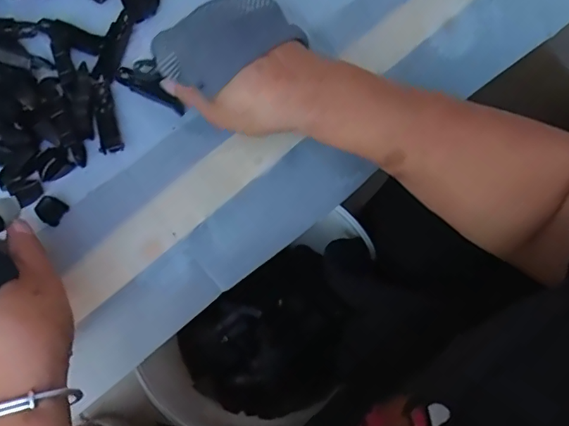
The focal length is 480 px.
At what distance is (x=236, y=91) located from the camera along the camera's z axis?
31.8 centimetres

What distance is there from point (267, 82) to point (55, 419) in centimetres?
22.8

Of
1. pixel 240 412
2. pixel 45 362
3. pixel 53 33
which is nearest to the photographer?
pixel 45 362

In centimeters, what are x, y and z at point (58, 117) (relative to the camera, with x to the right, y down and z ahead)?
(-17.2, -7.3, 36.6)

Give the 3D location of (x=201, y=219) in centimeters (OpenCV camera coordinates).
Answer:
(-6.0, 0.5, 34.5)

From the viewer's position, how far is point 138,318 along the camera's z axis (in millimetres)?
348

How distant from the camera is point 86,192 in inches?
14.08

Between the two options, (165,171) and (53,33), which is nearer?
(165,171)

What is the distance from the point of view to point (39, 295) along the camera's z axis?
0.27 meters

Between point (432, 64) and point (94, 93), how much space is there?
268mm

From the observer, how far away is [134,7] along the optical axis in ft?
1.30

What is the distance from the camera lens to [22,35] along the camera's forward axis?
39.6 cm

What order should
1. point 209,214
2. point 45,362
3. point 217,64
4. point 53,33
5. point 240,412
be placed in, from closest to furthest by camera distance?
point 45,362
point 217,64
point 209,214
point 53,33
point 240,412

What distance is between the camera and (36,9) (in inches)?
16.10

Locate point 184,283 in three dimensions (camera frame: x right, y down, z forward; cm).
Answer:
(-7.4, 5.2, 35.3)

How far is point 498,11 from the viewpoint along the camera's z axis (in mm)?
387

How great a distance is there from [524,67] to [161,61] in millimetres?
503

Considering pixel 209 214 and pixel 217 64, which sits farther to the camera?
pixel 209 214

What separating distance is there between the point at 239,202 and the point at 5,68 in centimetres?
21.5

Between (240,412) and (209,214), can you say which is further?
(240,412)

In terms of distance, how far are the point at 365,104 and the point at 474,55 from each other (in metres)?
0.17

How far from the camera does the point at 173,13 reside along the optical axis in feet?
1.30

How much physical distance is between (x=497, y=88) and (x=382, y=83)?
0.42 m
